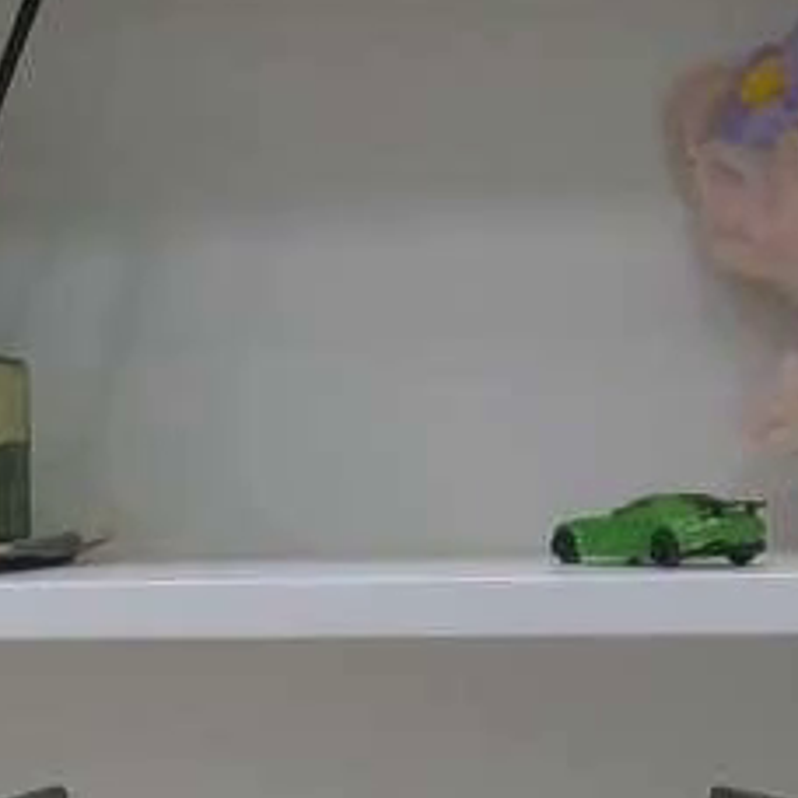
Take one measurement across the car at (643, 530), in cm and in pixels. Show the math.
Actual size ≈ 7.6 cm
Opposite edges: (554, 530), (764, 530)
Apparent size = 764 - 554 = 210 px
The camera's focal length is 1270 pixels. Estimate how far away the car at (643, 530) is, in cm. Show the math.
Distance = focal length · actual size / apparent size = 1270 · 7.6 / 210 = 46.0 cm
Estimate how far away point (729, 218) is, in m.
0.591
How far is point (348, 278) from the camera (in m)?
0.654
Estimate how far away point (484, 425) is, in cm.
64.3
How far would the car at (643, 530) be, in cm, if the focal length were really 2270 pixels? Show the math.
Distance = focal length · actual size / apparent size = 2270 · 7.6 / 210 = 82.2 cm
